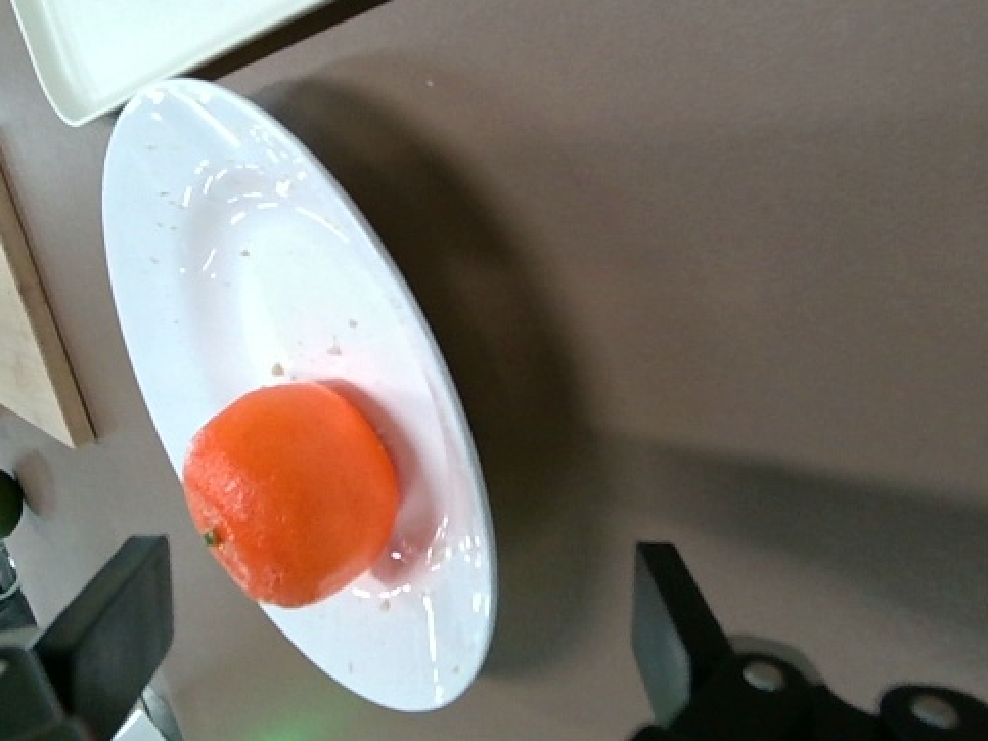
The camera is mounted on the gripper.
Straight-line range from the fingertips to the plate at x=254, y=279: 17.0 cm.
Straight-line range from the fingertips to the orange at x=289, y=477: 9.3 cm.
